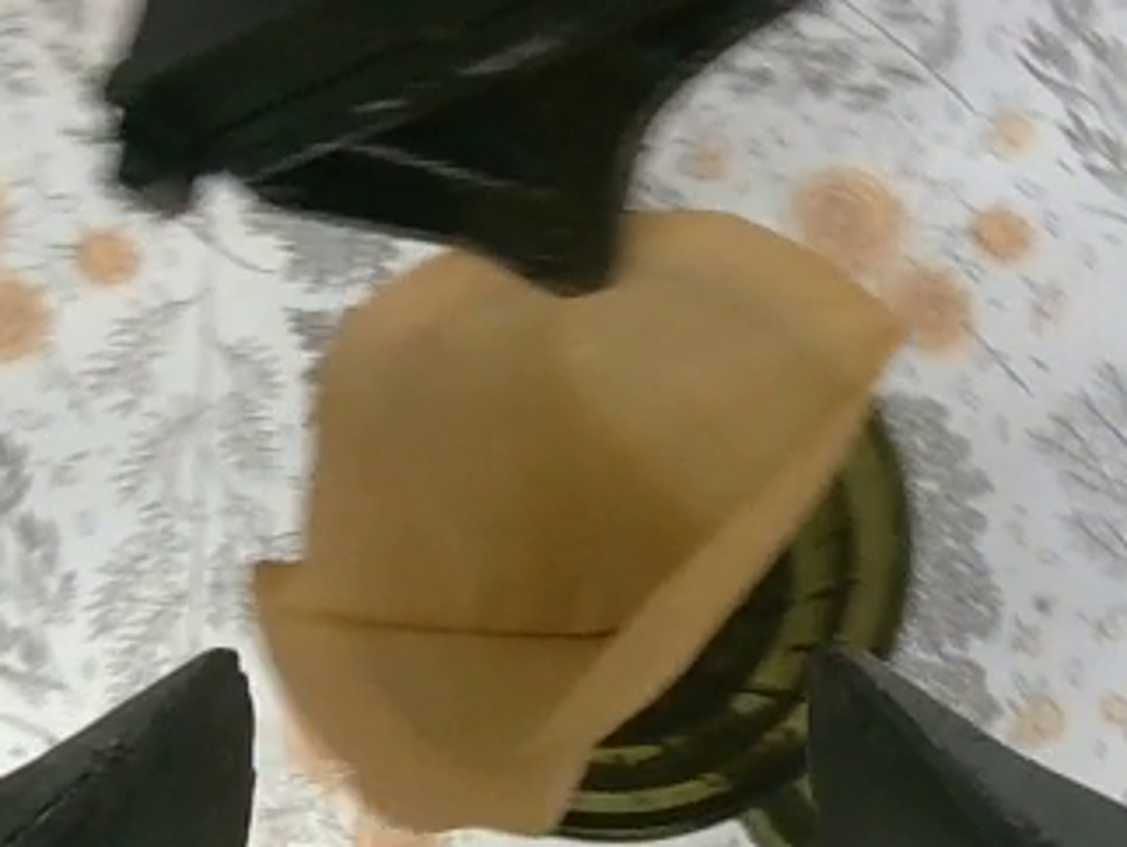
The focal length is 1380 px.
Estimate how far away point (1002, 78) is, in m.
0.481
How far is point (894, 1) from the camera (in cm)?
48.3
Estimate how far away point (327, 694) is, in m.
0.219
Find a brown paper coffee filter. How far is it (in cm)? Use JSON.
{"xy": [561, 484], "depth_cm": 27.2}
